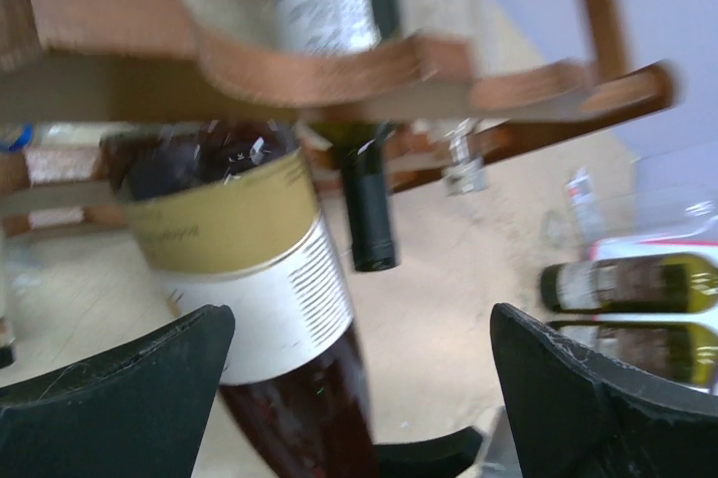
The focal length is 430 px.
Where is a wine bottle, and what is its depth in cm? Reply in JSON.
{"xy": [672, 282], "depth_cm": 48.8}
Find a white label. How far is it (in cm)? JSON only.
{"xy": [285, 296], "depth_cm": 16.9}
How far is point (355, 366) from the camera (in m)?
0.202
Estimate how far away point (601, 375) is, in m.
0.084
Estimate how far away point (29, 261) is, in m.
0.268
